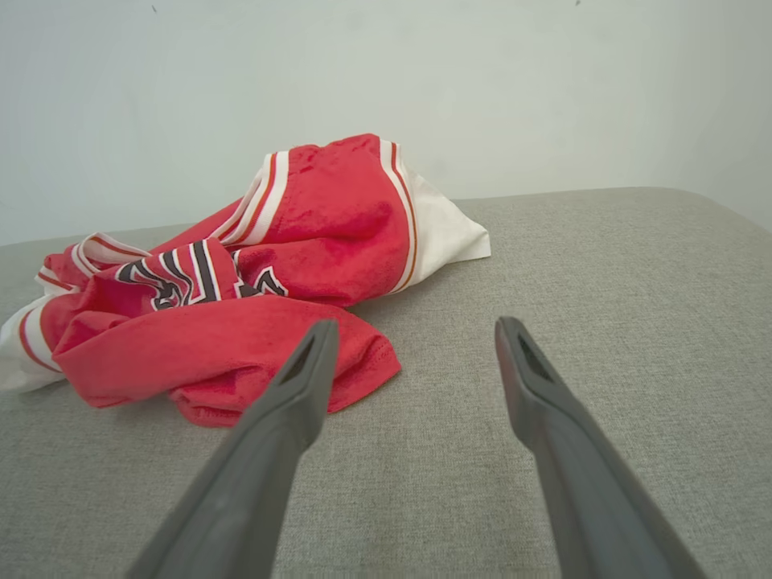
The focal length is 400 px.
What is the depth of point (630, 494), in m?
0.063
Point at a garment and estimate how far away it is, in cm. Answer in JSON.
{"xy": [182, 318], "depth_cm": 19.6}
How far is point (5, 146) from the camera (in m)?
0.600
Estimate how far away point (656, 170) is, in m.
0.642
